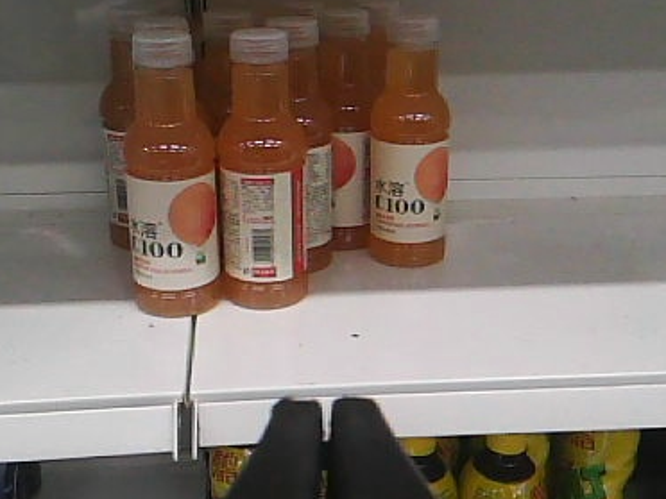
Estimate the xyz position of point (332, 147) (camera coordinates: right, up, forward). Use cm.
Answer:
(-0.1, 8.1, 70.6)

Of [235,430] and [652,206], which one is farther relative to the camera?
[652,206]

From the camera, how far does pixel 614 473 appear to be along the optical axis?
0.77m

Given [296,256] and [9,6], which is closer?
[296,256]

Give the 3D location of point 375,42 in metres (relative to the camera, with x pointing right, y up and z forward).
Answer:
(0.034, 0.168, 0.718)

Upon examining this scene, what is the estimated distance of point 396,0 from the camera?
807 mm

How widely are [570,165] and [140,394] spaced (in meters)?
0.52

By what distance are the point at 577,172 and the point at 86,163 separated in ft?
1.56

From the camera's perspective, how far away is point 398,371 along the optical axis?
576mm

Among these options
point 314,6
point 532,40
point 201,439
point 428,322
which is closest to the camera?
point 201,439

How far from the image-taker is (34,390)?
55.0 centimetres

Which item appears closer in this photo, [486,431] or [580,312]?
[486,431]

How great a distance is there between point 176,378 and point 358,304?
0.16 meters

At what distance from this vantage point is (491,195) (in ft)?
2.90

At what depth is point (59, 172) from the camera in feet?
2.72

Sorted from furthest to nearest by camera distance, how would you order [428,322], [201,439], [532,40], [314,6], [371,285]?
1. [532,40]
2. [314,6]
3. [371,285]
4. [428,322]
5. [201,439]

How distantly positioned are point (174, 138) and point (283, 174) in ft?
0.26

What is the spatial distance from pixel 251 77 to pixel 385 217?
0.18m

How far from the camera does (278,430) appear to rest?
0.347ft

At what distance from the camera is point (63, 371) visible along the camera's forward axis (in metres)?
0.57

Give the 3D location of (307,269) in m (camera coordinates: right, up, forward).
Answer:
(-0.020, -0.015, 0.670)

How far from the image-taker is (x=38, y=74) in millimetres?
798

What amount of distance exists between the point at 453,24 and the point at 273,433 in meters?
0.76
